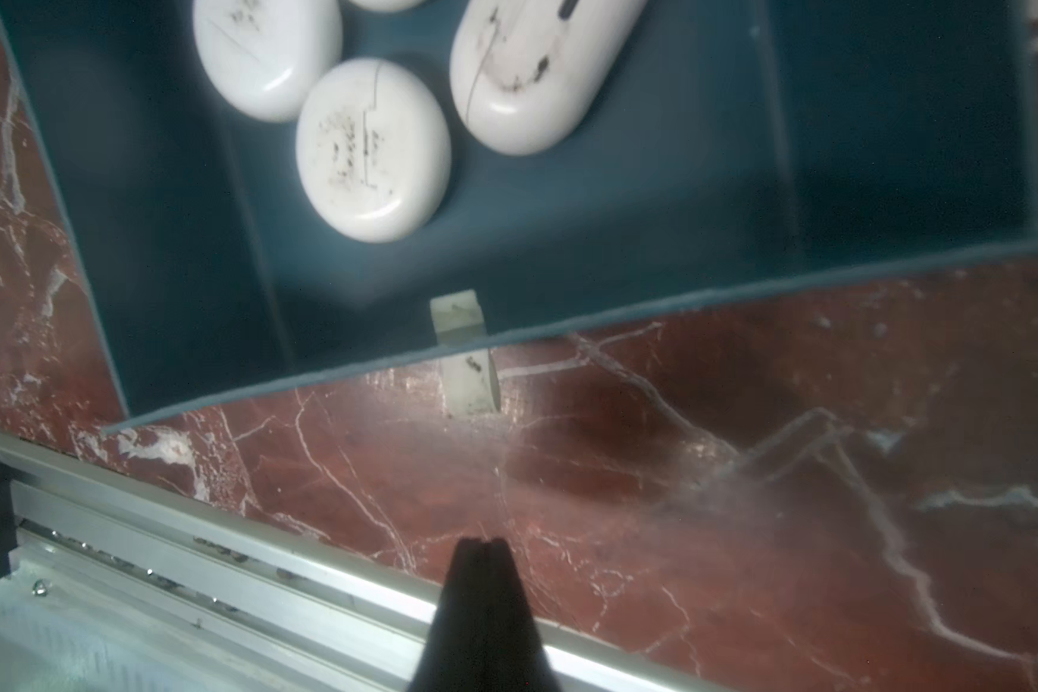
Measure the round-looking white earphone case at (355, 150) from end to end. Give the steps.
Physical span ≈ 5.0 cm
Endpoints: (296, 150), (450, 150)
Span in pixels = 450 − 296 = 154 px
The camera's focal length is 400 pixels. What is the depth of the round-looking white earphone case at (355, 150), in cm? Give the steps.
Distance from the camera = focal length × physical span / span in pixels = 400 × 5.0 / 154 = 13.0 cm
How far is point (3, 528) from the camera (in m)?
0.243
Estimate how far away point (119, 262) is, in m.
0.118
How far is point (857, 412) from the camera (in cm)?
11.3
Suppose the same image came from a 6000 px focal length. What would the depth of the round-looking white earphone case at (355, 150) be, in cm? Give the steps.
Distance from the camera = focal length × physical span / span in pixels = 6000 × 5.0 / 154 = 194.8 cm
